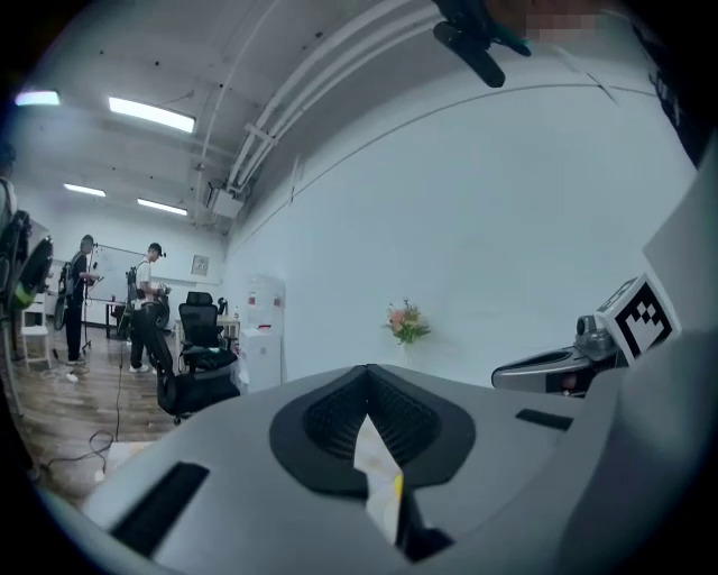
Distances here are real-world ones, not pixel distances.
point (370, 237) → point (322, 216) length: 46.0 cm.
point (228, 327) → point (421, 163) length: 281.7 cm.
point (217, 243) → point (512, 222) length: 487.2 cm.
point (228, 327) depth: 202.5 cm.
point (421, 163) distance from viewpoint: 66.7 cm.
